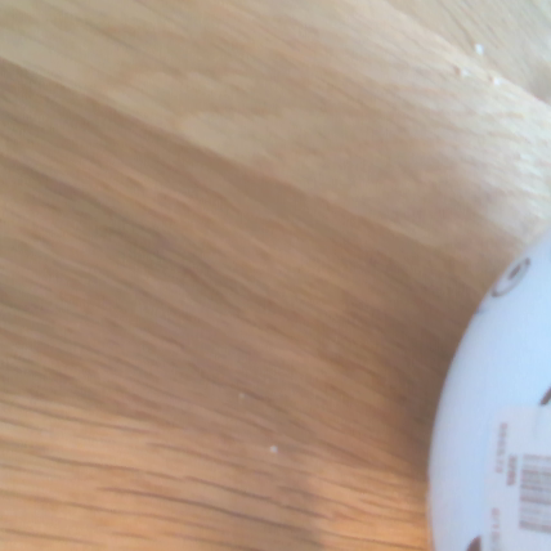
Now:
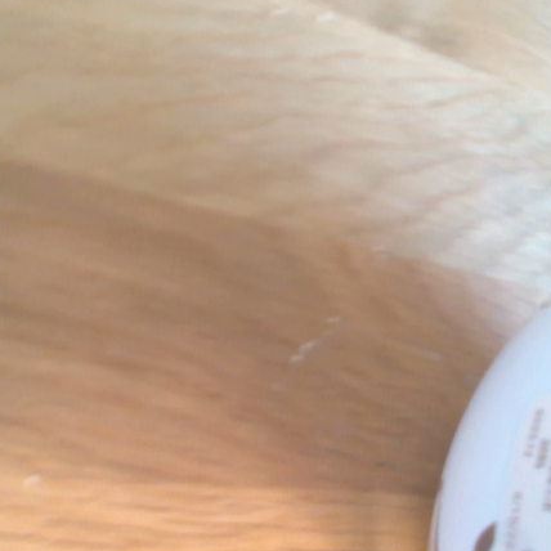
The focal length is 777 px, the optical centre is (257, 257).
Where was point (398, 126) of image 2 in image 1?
[545, 182]
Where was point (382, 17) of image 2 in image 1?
[538, 86]
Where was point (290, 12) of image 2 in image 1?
[472, 74]
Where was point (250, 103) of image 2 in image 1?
[440, 149]
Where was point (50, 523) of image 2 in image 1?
[281, 492]
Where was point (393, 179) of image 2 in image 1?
[539, 227]
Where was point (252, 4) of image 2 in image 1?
[446, 64]
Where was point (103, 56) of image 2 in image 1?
[339, 96]
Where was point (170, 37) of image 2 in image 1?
[387, 86]
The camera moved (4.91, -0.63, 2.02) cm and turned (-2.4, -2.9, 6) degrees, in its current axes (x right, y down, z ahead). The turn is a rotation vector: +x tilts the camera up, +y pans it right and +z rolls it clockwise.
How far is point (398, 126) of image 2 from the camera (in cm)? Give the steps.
Same point in image 1: (545, 182)
Lens distortion: small
With the camera's turn undone = (545, 182) rotated by (2.4, 2.9, -6) degrees = (581, 115)
Parallax in x = 581 - 398 = 183 px
Pixels from centre = 581 - 257 = 324 px
Depth = (focal length * move right - pixels from centre * move ahead) / parallax = (777 * 4.91 - 324 * 2.02) / 183 = (3815.07 - 654.48) / 183 = 3160.59 / 183 = 17.3 cm
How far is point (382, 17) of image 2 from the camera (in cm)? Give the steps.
Same point in image 1: (538, 86)
Lens distortion: small
With the camera's turn undone = (538, 86) rotated by (2.4, 2.9, -6) degrees = (565, 16)
Parallax in x = 565 - 382 = 183 px
Pixels from centre = 565 - 257 = 308 px
Depth = (focal length * move right - pixels from centre * move ahead) / parallax = (777 * 4.91 - 308 * 2.02) / 183 = (3815.07 - 622.16) / 183 = 3192.91 / 183 = 17.4 cm
